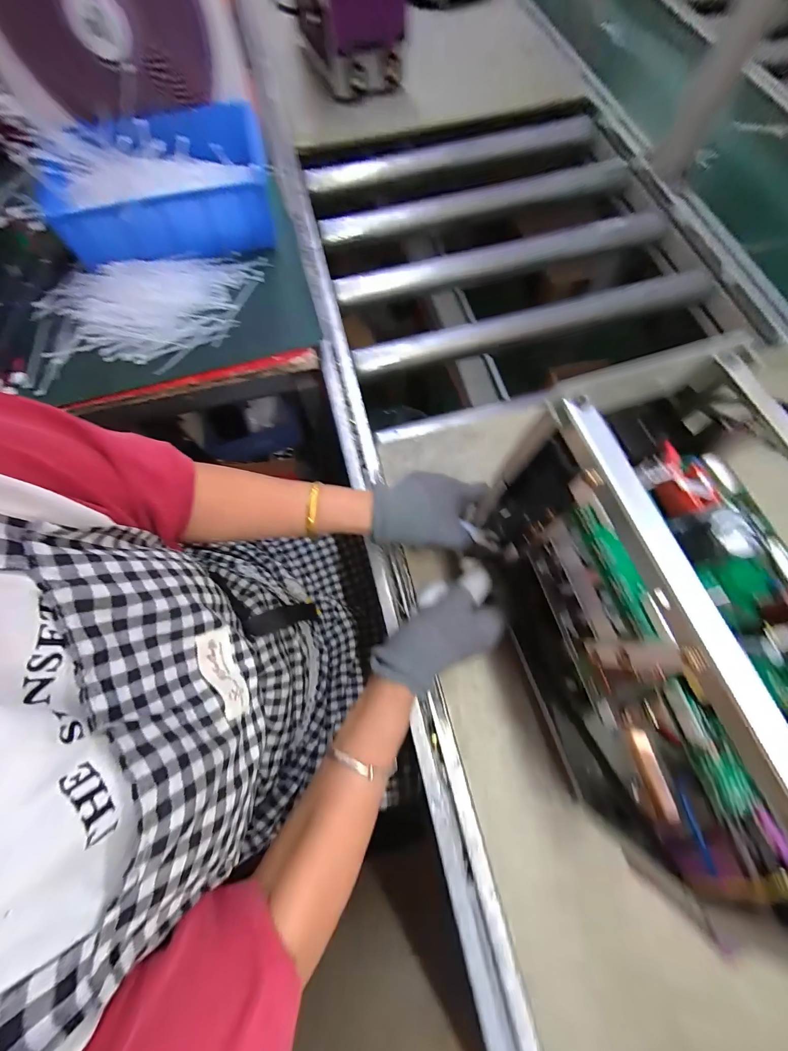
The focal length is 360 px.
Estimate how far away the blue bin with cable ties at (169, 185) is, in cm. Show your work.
Opposite edges: (37, 202), (268, 176)
Actual span ≈ 33.8 cm
Span in pixels = √((268 - 37)² + (202 - 176)²) = 232 px
Depth = focal length × actual span / span in pixels = 360 × 33.8 / 232 = 52.4 cm
